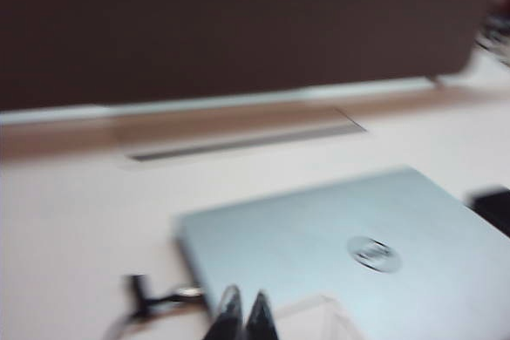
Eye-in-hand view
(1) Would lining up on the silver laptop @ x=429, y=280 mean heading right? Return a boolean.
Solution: True
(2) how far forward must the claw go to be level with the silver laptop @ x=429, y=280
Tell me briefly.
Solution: Looking down the gripper's axis, the fingertips are behind the silver laptop @ x=429, y=280 by 0.194 m.
